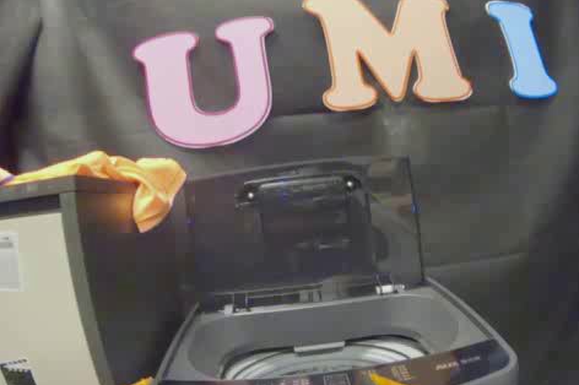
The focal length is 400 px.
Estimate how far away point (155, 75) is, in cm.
85.3
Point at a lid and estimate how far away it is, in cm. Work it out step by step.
Position in the image: (299, 226)
Opposite edges: (190, 243), (417, 220)
Span in the image = sqrt((417 - 190)^2 + (243 - 220)^2) = 228 px
Physical span ≈ 35.8 cm
Depth = focal length * physical span / span in the image = 400 * 35.8 / 228 = 62.8 cm
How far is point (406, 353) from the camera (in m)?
0.53
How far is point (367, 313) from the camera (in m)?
0.57
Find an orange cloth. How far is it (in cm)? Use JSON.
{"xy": [158, 177], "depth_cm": 49.1}
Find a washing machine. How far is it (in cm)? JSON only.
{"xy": [322, 309], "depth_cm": 57.0}
